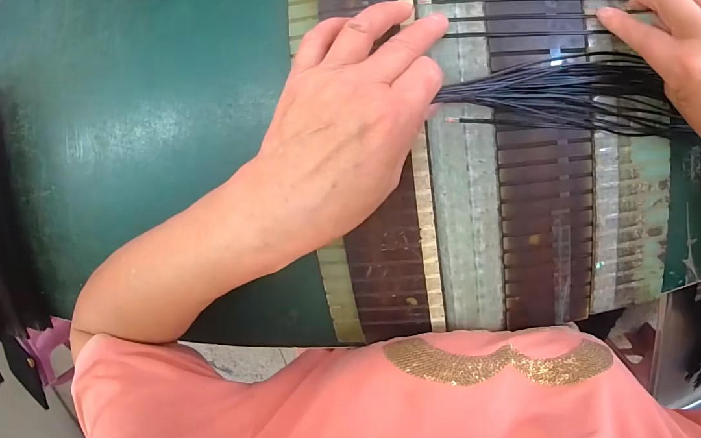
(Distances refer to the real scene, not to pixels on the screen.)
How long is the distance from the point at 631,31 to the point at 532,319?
0.705 feet

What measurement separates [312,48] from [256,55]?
0.080m

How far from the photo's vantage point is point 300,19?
242 millimetres

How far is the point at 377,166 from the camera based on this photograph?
7.40 inches

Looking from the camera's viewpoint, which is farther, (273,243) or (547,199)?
(547,199)

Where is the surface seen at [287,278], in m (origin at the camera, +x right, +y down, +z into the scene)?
(-0.051, 0.047, 0.310)

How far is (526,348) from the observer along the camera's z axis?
239mm

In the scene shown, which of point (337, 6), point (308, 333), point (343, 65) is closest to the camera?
point (343, 65)

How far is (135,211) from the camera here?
324mm

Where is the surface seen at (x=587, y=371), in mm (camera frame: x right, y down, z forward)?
(141, 105, 210)

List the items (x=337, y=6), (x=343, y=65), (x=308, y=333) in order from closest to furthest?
(x=343, y=65) → (x=337, y=6) → (x=308, y=333)

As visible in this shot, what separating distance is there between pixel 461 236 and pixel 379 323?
9.2 centimetres

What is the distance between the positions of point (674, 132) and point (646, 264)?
0.343 feet

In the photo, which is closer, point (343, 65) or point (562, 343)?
point (343, 65)

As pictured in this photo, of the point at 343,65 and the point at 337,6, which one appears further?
the point at 337,6

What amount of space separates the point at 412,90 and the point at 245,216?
0.106 meters

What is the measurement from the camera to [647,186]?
0.224 meters

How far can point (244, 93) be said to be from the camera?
0.269 metres

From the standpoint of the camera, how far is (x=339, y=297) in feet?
0.970

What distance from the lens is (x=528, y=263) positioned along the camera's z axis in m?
0.259

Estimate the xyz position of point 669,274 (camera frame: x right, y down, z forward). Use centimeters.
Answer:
(24.9, 5.9, 24.4)

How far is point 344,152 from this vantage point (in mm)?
185

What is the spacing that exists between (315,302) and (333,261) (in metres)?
0.042
